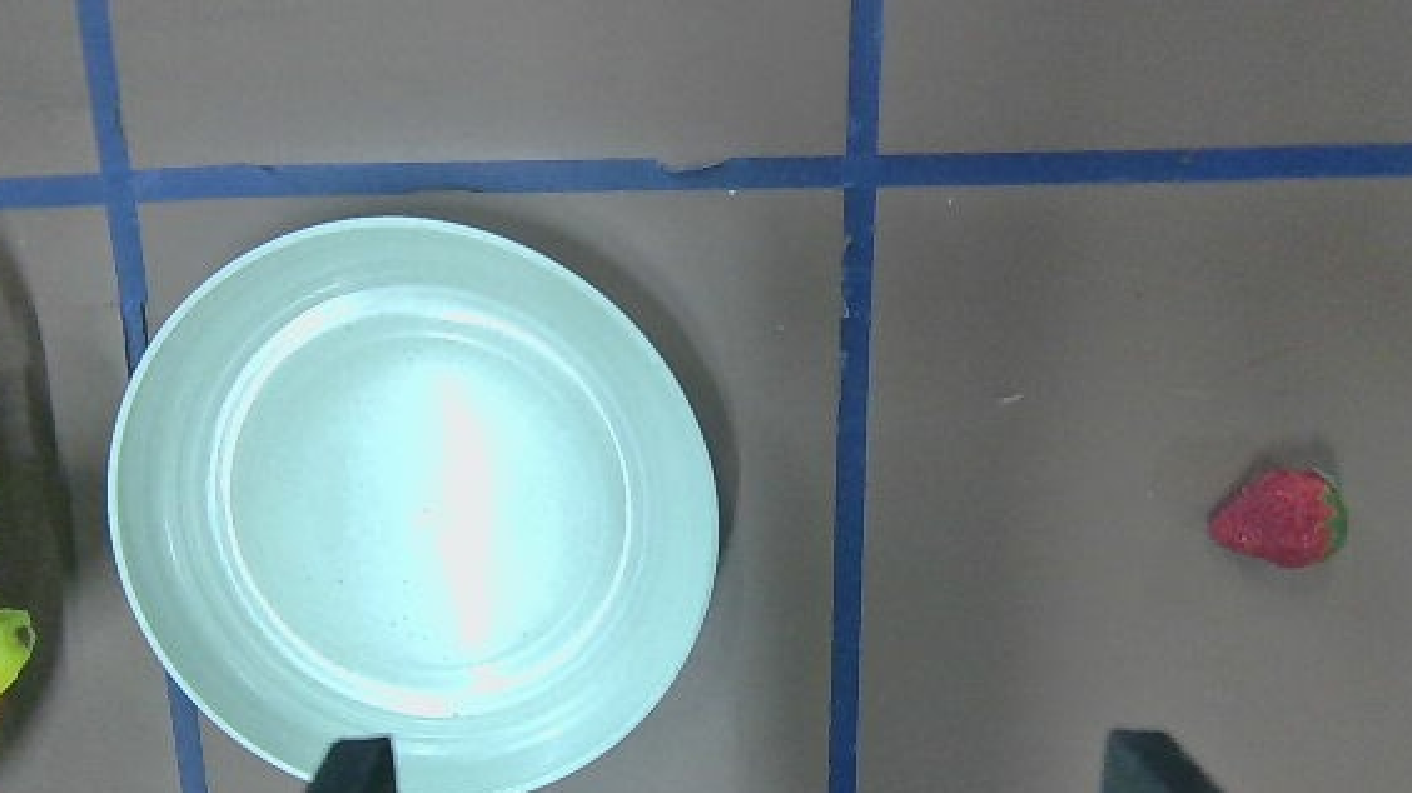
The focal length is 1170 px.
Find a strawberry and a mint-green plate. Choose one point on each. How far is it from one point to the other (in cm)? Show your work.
Strawberry: at (1285, 519), depth ≈ 36.5 cm
Mint-green plate: at (411, 486), depth ≈ 39.7 cm
Offset across the image ≈ 27.9 cm
Depth offset = 39.7 - 36.5 = 3.2 cm
Distance = √(offset across the image² + depth offset²) = √(27.9² + 3.2²) = 28.1 cm
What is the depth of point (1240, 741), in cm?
41.3
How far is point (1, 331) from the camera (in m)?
0.395
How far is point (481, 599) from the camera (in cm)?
40.5
